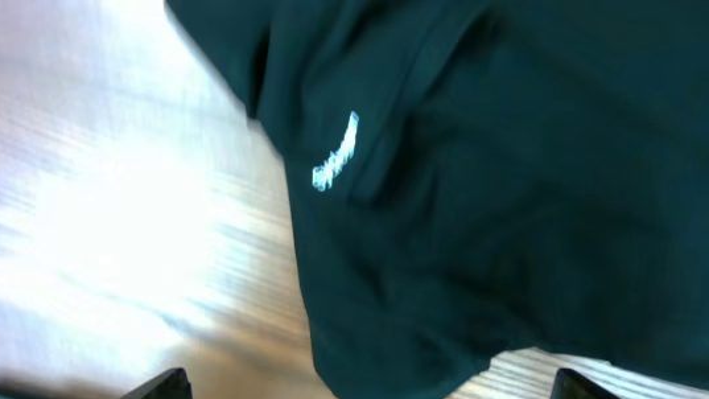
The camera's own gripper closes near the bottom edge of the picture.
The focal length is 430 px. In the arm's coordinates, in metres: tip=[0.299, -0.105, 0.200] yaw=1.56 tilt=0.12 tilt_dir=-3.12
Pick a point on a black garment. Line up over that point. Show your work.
Black garment: at (553, 213)
Going straight down, the gripper lands at: (375, 187)
Error right in the picture ≈ 0.127 m
Error up in the picture ≈ -0.020 m
Picture right, in the arm's axes = (cos(yaw), sin(yaw)) = (cos(1.56), sin(1.56)) = (0.011, 1.000)
Picture up, in the arm's axes = (-sin(yaw), cos(yaw)) = (-1.000, 0.011)
Move = error right · picture right + error up · picture up = 0.127 · (0.011, 1.000) + (-0.020) · (-1.000, 0.011) = (0.021, 0.127) m
Target = tip + move = (0.299, -0.105) + (0.021, 0.127) = (0.320, 0.022) m
Length of the move = √(0.021² + 0.127²) = 0.129 m
Lined up before moving (within 0.02 m)? 0.129 ≥ 0.02, so no
